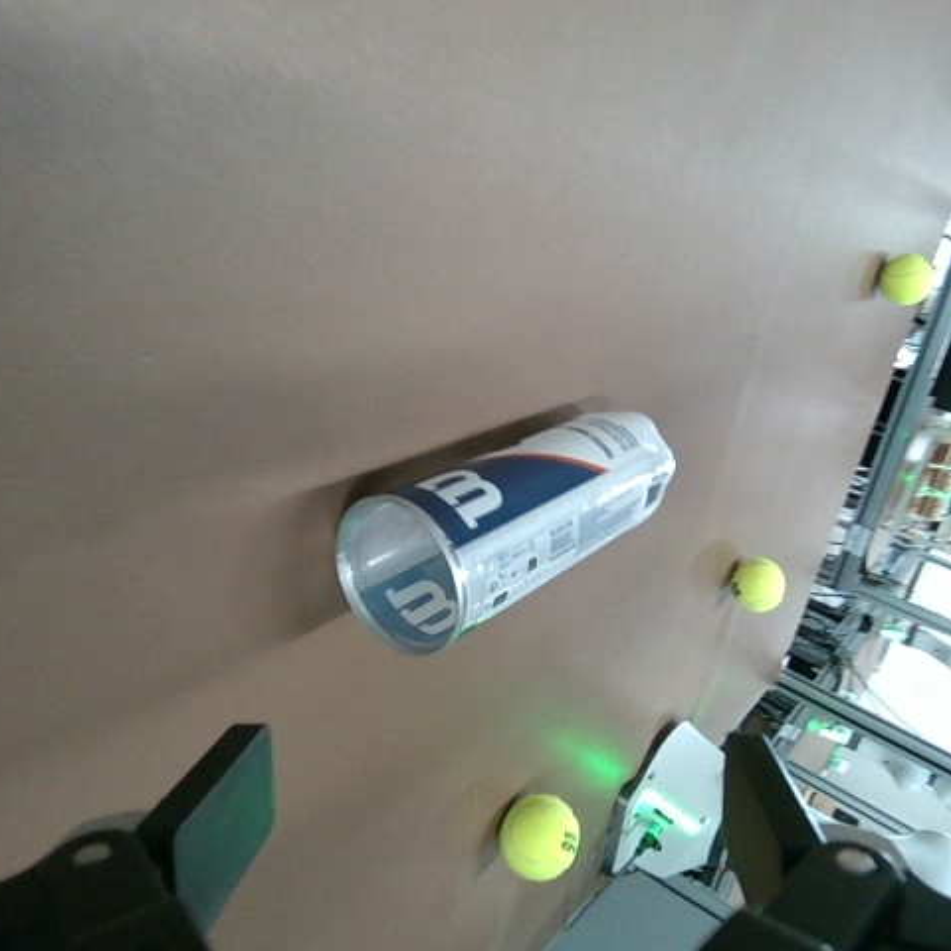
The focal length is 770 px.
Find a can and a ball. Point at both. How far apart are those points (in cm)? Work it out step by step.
Can: pixel (436, 553), depth ≈ 33.1 cm
Ball: pixel (537, 837), depth ≈ 62.4 cm
Offset in the image plane ≈ 26.1 cm
Depth offset = 62.4 - 33.1 = 29.3 cm
Total distance = sqrt(offset in the image plane^2 + depth offset^2) = sqrt(26.1^2 + 29.3^2) = 39.2 cm
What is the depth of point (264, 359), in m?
0.283
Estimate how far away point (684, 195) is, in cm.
50.2
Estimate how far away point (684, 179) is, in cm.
49.4
